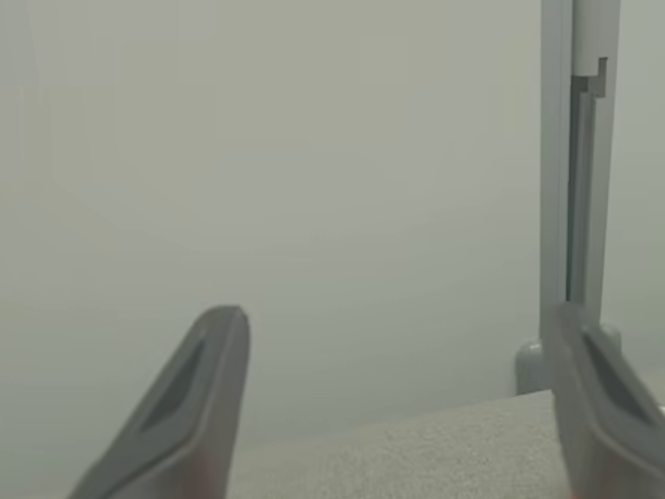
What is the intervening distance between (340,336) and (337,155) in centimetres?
16.6

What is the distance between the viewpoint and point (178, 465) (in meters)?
0.078

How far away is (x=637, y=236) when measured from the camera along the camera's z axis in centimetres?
70.1

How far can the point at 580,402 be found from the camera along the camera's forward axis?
8.5 cm

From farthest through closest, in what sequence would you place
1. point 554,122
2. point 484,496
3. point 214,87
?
point 554,122
point 214,87
point 484,496

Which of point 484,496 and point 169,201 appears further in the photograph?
point 169,201

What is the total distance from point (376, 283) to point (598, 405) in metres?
0.576

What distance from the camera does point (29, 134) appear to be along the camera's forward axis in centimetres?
56.9

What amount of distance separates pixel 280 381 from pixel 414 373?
0.127 m

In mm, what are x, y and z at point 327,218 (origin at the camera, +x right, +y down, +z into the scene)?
(-3, -27, 630)

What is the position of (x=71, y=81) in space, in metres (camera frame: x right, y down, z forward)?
(-0.190, -0.123, 0.562)

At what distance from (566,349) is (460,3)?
0.545 meters

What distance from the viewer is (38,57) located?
553mm

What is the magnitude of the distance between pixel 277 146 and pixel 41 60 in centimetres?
18.0

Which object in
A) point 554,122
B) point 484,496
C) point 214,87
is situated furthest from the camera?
point 554,122

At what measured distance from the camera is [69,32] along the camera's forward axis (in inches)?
21.71

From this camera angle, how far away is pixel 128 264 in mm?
613

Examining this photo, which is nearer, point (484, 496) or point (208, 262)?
point (484, 496)

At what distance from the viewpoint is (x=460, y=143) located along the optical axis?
63.0 cm

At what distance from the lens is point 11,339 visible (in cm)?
61.6

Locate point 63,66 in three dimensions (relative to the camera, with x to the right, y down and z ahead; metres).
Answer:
(-0.194, -0.133, 0.558)

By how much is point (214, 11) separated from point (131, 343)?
11.00 inches

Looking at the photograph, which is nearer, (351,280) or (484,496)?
(484,496)
